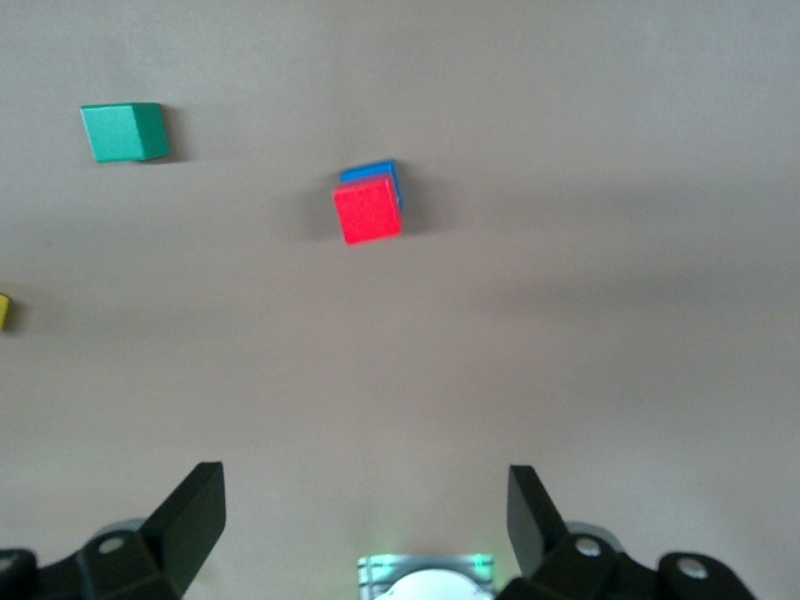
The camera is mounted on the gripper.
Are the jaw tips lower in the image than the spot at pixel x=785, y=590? No.
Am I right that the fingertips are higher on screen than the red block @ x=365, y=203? No.
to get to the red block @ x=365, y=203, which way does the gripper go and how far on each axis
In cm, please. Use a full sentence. For the jaws to reach the red block @ x=365, y=203, they need to travel 1.9 centimetres to the left, 11.4 centimetres up and 26.5 centimetres forward.
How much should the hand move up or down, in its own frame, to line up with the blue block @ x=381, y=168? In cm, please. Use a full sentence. The gripper's vertical error to the blue block @ x=381, y=168, expressed in its own frame, is 15.0 centimetres up.
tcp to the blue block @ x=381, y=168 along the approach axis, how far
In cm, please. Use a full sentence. Depth-wise, along the approach, the blue block @ x=381, y=168 lies in front of the fingers by 30.4 centimetres.
